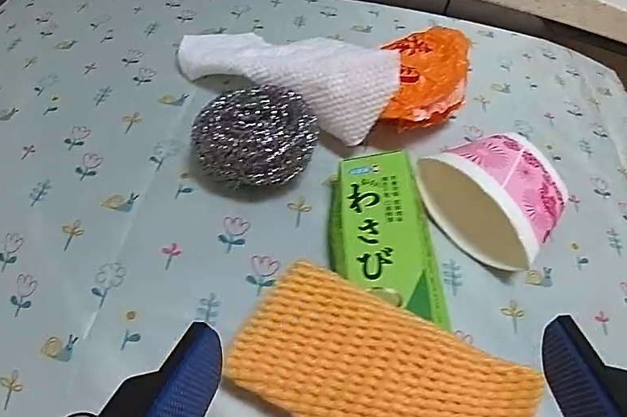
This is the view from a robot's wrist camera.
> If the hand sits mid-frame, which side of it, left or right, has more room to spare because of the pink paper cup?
left
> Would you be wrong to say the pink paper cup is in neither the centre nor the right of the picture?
yes
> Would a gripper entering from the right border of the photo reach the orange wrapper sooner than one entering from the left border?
yes
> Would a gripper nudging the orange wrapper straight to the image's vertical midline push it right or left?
left
